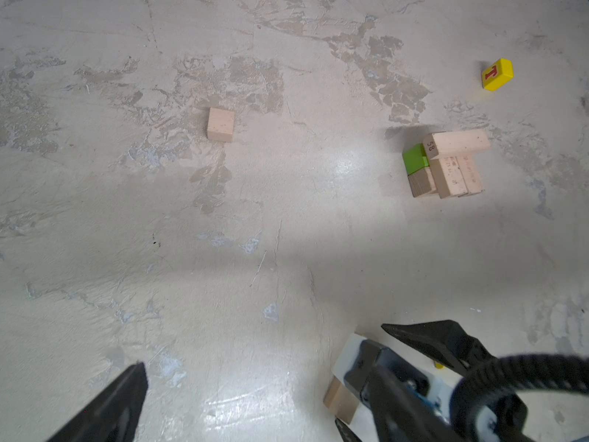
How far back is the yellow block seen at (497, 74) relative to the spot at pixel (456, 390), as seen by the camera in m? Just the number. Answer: 0.295
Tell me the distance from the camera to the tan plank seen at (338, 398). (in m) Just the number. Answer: 0.255
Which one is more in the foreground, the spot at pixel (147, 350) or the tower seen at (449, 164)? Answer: spot at pixel (147, 350)
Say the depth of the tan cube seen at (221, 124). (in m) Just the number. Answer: 0.274
